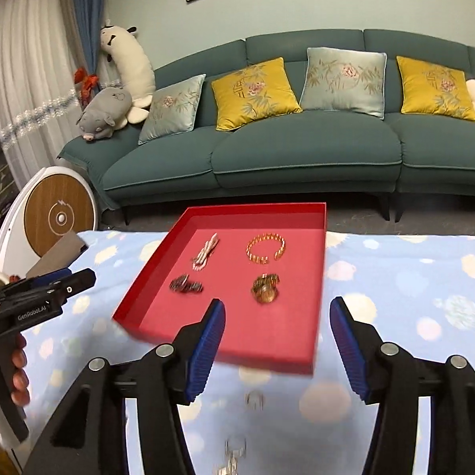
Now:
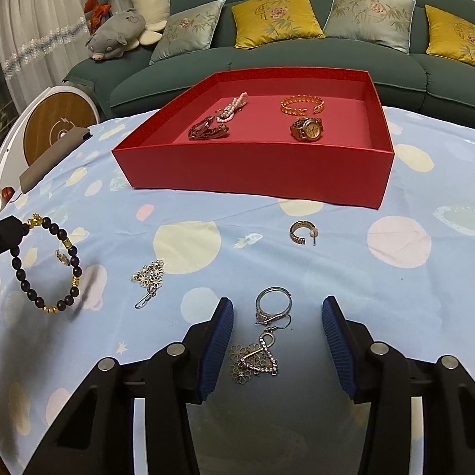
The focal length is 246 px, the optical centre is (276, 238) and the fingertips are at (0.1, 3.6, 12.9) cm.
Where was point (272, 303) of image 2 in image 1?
[235, 444]
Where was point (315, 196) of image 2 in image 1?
[265, 367]
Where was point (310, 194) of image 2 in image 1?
[262, 365]
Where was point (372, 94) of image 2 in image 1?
[324, 233]
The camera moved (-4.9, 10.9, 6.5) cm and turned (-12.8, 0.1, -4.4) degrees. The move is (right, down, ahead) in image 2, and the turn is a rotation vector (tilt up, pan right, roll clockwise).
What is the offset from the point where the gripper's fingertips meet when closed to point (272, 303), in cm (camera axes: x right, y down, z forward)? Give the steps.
Match in image 1: (235, 444)
Lens distortion: too large to triangulate
Depth by eye ~ 13.4 cm
Right of the camera = (x - centre x) * depth / focal length = (272 - 276) * 13.4 / 246 = -0.2 cm
Down from the camera = (y - centre y) * depth / focal length = (303 - 238) * 13.4 / 246 = 3.5 cm
Offset = (right, down, depth) - fingertips = (-0.2, 3.5, 13.4) - (0.1, 3.6, 12.9) = (-0.3, -0.1, 0.5) cm
Between the fingers? yes
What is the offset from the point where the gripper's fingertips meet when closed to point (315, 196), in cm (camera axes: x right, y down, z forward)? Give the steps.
Match in image 1: (265, 367)
Lens distortion: too large to triangulate
Depth by eye ~ 17.6 cm
Right of the camera = (x - centre x) * depth / focal length = (315 - 276) * 17.6 / 246 = 2.8 cm
Down from the camera = (y - centre y) * depth / focal length = (196 - 238) * 17.6 / 246 = -3.0 cm
Offset = (right, down, depth) - fingertips = (2.8, -3.0, 17.6) - (0.1, 3.6, 12.9) = (2.7, -6.6, 4.7) cm
Between the fingers? no
